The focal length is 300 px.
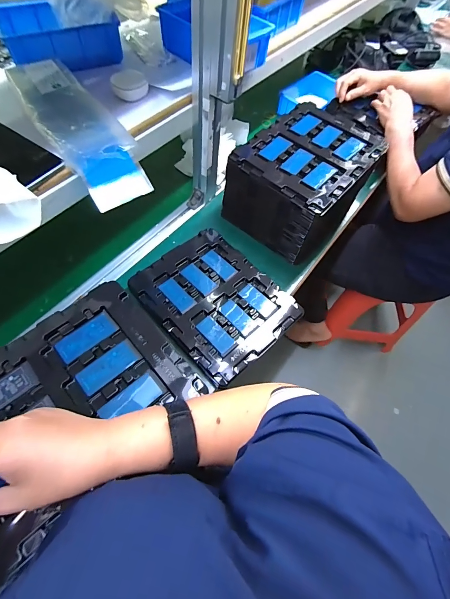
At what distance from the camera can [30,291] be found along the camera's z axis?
64.9 cm

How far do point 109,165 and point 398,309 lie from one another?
135.1 centimetres

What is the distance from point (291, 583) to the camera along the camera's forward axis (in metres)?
0.136

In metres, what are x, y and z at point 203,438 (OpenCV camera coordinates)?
(-0.020, 0.128, 0.275)

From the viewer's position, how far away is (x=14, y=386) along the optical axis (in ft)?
1.194

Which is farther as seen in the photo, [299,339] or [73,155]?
[299,339]

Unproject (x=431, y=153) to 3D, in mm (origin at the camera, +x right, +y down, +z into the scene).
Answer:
(522, -368, 759)

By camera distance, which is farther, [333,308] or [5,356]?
[333,308]

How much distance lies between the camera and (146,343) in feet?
1.299

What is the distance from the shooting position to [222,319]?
562mm

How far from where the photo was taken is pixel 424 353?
140.0 centimetres

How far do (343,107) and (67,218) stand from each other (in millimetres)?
824

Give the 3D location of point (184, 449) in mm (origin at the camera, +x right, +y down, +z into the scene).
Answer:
(-36, 135, 269)

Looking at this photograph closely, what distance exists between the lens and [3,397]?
1.170ft

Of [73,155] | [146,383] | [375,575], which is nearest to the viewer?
[375,575]

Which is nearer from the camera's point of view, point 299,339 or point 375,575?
point 375,575

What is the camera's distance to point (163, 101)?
540 mm

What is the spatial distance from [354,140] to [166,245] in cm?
46.0

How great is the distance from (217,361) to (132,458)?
0.279 meters

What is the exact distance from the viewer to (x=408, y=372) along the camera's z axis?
4.611 ft

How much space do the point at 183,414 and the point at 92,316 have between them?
0.214 m

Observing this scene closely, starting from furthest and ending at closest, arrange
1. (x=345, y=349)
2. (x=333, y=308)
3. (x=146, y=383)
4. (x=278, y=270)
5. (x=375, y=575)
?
(x=345, y=349), (x=333, y=308), (x=278, y=270), (x=146, y=383), (x=375, y=575)

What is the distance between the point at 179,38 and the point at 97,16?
0.515ft
